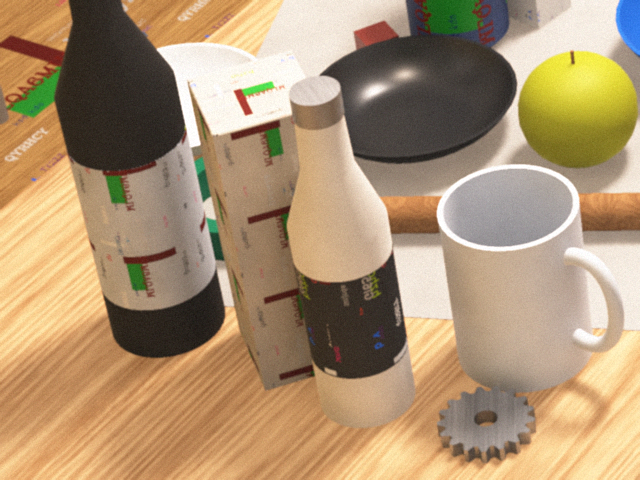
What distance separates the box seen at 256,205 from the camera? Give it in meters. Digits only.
1.54

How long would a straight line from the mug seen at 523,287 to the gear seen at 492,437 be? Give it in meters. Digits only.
0.09

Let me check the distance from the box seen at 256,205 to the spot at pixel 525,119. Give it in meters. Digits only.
0.27

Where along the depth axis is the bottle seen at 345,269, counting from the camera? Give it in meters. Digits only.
1.50

